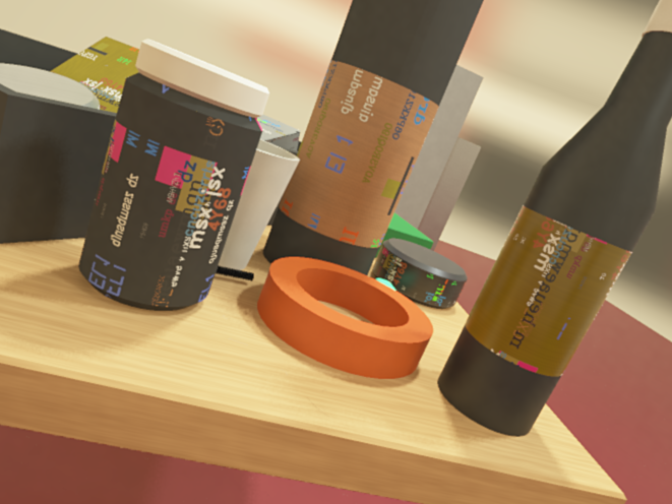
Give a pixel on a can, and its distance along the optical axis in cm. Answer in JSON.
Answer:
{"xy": [420, 273], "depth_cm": 42.0}

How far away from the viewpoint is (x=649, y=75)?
9.08 inches

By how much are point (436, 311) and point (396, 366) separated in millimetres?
165

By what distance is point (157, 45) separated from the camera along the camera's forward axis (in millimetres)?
220

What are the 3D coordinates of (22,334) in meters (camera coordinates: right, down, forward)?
(-0.121, 0.032, 0.199)

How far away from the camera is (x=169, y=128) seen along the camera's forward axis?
0.220 m

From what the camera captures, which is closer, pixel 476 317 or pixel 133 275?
pixel 133 275

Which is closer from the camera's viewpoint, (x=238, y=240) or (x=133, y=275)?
(x=133, y=275)

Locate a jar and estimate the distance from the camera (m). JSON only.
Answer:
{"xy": [171, 180], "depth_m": 0.226}

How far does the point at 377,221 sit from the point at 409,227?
0.208m

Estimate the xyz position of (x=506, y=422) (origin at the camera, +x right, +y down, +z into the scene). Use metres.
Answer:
(0.092, 0.092, 0.260)

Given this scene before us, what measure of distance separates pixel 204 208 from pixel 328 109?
0.496 ft

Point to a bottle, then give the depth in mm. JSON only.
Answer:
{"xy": [575, 231], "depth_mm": 235}

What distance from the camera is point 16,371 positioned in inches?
7.26

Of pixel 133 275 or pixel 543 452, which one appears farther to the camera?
pixel 543 452

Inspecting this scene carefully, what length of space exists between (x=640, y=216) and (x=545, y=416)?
0.142m

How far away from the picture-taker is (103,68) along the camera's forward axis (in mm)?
491

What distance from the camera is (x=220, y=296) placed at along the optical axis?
0.297 metres

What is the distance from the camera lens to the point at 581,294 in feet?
0.790

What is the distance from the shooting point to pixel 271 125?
1.725 ft
